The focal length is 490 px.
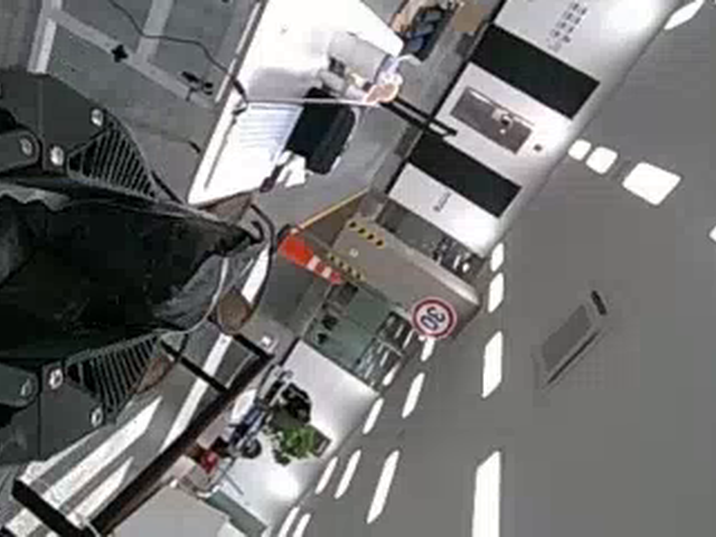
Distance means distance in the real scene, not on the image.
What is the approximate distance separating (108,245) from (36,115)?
6.3 centimetres

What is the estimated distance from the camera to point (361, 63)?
1.33 metres

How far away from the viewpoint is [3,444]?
0.388 feet

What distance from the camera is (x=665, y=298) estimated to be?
3.29m

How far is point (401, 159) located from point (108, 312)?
873.4 cm

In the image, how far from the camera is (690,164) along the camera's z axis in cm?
426.1

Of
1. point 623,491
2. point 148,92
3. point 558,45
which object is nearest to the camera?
point 148,92

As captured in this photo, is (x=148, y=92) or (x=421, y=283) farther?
(x=421, y=283)

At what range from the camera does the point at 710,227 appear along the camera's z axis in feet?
10.97

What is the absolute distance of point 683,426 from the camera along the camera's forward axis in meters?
2.45

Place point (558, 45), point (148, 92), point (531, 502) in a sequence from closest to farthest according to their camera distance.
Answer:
point (148, 92) < point (531, 502) < point (558, 45)

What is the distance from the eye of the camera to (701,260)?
10.589 ft

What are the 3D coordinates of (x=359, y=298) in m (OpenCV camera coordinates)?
(-0.005, 0.550, 8.887)

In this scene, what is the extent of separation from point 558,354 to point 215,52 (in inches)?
138.69

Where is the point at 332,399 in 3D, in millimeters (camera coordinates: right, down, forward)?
(-502, 2448, 9055)

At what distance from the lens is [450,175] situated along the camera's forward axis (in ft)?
28.21

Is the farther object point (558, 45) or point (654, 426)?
point (558, 45)

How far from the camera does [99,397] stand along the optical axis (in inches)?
5.97

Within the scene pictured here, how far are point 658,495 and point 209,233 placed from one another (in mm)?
2791

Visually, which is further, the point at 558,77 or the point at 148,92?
the point at 558,77

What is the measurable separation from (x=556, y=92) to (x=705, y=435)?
685.7cm

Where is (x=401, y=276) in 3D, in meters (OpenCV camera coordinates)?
(0.676, 0.125, 7.893)

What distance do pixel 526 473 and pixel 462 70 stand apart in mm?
6571
